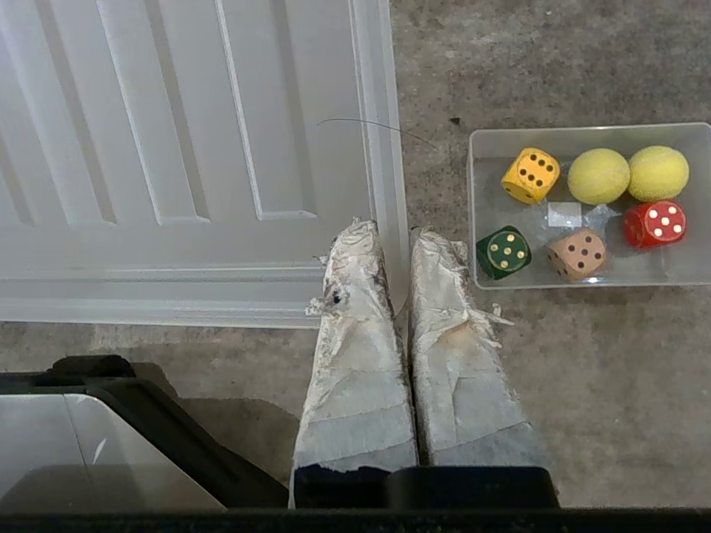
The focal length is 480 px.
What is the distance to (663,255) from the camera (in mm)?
588

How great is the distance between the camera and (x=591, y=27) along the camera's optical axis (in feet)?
2.056

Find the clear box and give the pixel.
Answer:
(699, 263)

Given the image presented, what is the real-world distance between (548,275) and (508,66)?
0.280 meters

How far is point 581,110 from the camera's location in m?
0.620

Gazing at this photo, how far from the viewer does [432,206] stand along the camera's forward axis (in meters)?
0.621

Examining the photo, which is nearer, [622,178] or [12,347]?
[622,178]

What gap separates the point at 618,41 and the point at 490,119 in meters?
0.198

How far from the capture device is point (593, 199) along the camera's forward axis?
0.567 m

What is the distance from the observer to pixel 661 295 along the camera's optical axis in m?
0.600

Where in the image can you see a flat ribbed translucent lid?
(135, 149)

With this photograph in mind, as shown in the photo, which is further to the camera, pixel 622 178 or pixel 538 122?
pixel 538 122

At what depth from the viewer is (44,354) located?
0.635 m

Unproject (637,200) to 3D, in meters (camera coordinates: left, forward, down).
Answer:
(-0.353, 0.597, -0.083)

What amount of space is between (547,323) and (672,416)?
7.53 inches

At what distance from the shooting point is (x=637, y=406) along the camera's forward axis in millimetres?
594

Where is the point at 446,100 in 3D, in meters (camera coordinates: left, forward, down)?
(-0.120, 0.630, -0.219)

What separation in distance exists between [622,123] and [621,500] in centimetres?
48.0
